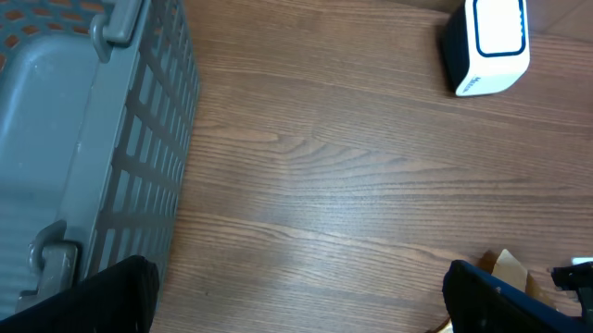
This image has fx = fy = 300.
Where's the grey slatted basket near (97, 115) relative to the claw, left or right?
left

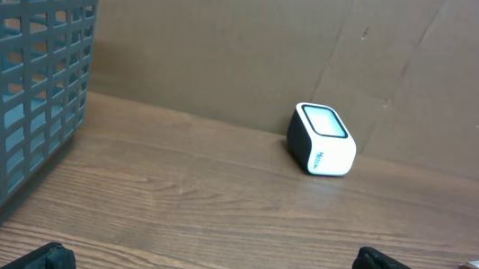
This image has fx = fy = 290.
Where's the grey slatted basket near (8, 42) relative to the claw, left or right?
left

